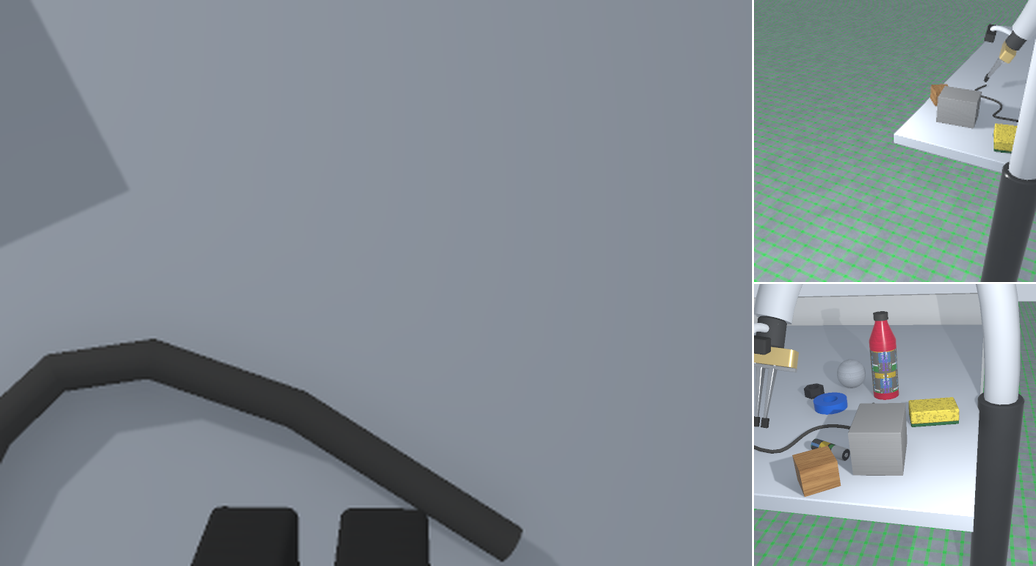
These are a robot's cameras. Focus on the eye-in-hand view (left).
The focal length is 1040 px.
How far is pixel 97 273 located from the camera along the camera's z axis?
17.2cm

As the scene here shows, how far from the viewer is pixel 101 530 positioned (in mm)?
163

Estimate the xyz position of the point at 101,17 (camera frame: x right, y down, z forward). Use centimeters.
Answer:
(-4.6, -4.4, 18.1)

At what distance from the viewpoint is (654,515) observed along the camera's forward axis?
17.7 cm

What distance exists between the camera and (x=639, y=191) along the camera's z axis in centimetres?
18.9

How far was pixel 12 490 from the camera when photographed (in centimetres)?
16.3

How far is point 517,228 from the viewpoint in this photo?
0.184 metres

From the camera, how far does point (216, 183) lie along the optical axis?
178 mm

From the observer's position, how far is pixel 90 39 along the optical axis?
18.0 cm

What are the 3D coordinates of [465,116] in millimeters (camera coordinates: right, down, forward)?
(16, -29, 187)

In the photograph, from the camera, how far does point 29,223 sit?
0.172 metres
